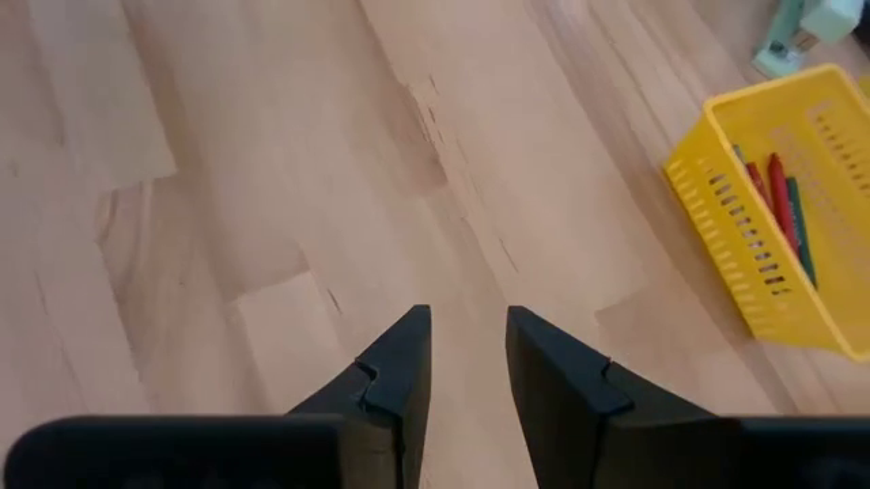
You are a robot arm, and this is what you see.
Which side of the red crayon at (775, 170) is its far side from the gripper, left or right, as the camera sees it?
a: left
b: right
b
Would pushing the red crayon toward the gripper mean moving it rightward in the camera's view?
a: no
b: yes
a
